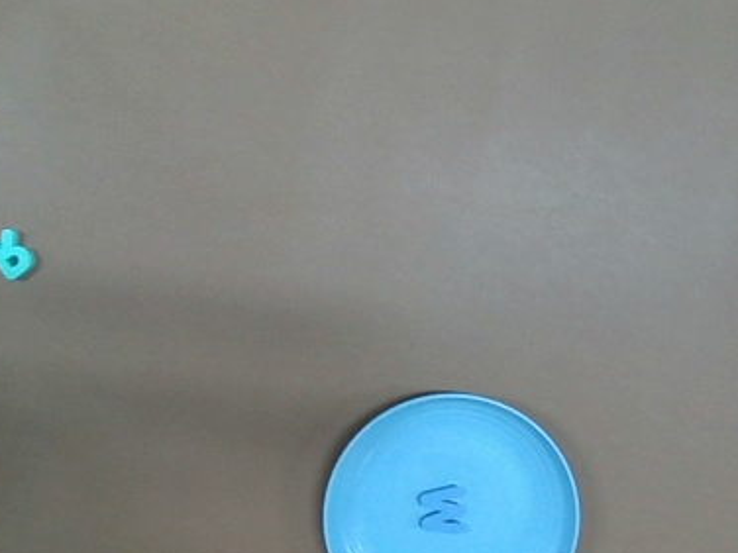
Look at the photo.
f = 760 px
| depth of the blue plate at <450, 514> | 59 cm |
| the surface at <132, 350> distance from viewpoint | 61 cm |
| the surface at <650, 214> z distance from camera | 58 cm |
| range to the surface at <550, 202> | 58 cm |
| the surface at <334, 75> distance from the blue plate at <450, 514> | 35 cm |
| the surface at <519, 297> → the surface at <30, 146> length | 39 cm |
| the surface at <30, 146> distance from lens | 60 cm |
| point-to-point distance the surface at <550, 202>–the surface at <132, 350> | 35 cm |
